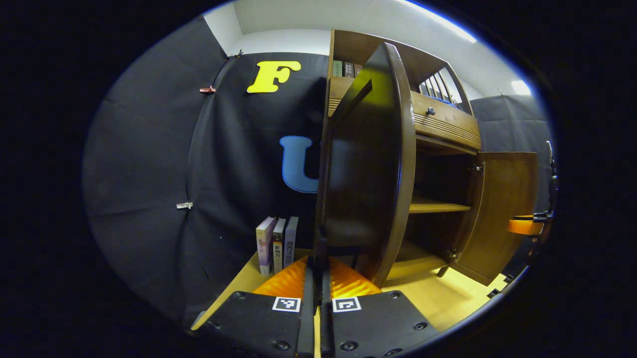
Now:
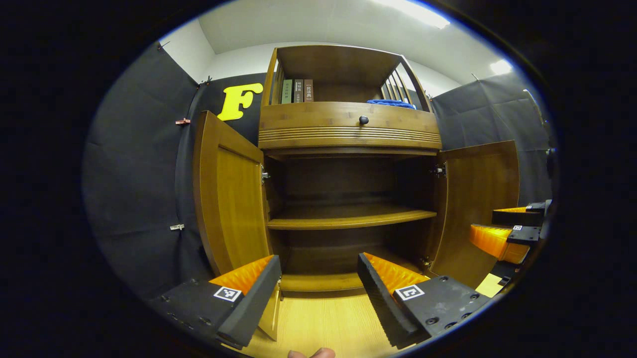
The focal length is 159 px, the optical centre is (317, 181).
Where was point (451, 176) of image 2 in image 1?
[487, 175]
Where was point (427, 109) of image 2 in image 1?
[469, 113]
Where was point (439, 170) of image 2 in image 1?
[477, 168]
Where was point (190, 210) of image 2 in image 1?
[203, 186]
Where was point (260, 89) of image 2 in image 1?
[297, 67]
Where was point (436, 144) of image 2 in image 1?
[477, 145]
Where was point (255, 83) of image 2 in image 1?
[292, 60]
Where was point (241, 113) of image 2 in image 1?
[276, 87]
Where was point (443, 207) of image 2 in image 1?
[477, 202]
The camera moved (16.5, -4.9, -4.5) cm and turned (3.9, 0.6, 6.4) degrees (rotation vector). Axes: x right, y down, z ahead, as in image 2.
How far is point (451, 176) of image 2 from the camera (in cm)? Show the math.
Match in image 1: (487, 175)
Lens distortion: too large to triangulate
Depth ≈ 33.7 cm
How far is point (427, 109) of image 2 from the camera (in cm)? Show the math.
Match in image 1: (469, 113)
Lens distortion: too large to triangulate
Depth ≈ 40.0 cm
